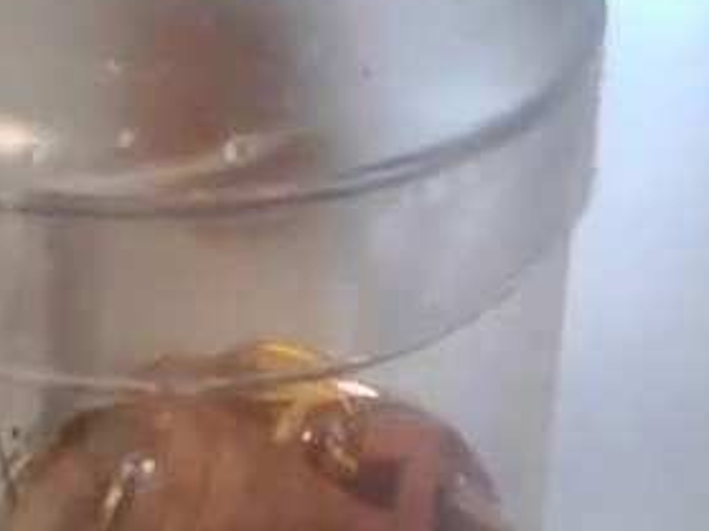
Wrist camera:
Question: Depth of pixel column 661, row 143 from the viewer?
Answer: Roughly 42.4cm.

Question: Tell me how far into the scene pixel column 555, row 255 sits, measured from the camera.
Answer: Roughly 36.9cm.

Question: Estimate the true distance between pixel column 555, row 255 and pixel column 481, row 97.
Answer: Roughly 10.4cm.

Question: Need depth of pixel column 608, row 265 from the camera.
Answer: Roughly 36.4cm.

